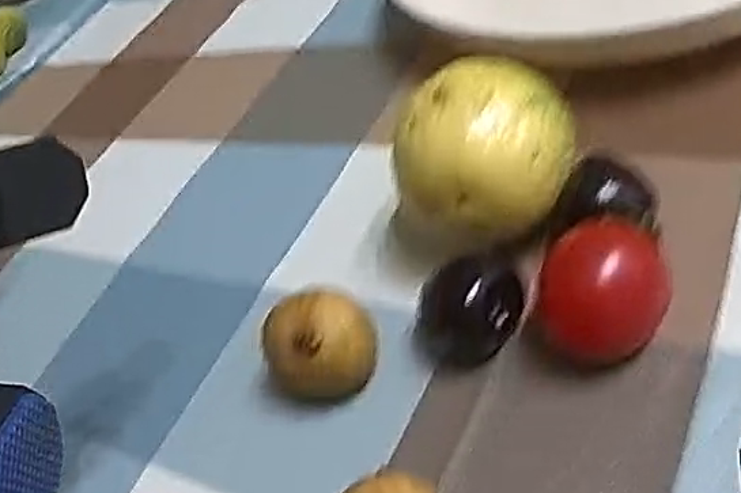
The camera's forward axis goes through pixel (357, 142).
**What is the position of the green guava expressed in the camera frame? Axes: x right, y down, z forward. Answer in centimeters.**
[2.0, -0.6, 20.0]

